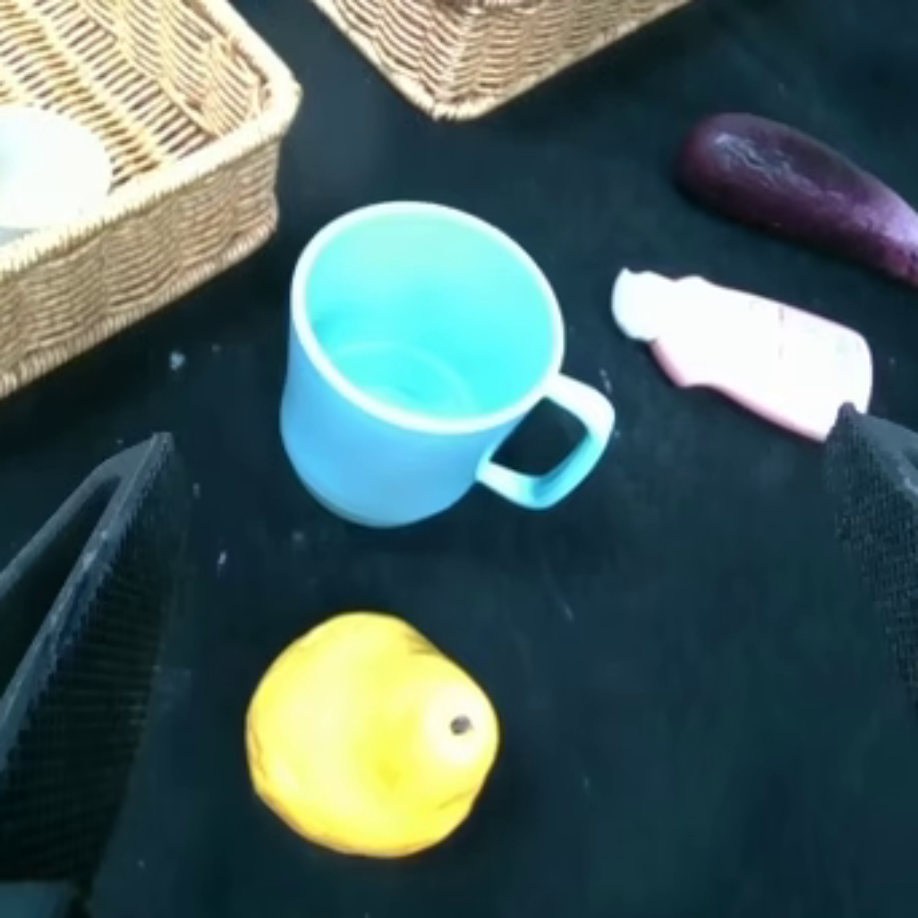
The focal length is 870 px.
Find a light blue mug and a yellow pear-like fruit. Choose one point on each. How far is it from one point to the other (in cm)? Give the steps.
Light blue mug: pixel (425, 307), depth ≈ 30.1 cm
Yellow pear-like fruit: pixel (371, 712), depth ≈ 22.7 cm
Gap across the image ≈ 12.1 cm
Depth gap = 30.1 - 22.7 = 7.4 cm
Straight-line distance = sqrt(gap across the image^2 + depth gap^2) = sqrt(12.1^2 + 7.4^2) = 14.2 cm
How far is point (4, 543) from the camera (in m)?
0.28
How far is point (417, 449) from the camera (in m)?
0.25
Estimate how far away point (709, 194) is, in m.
0.42
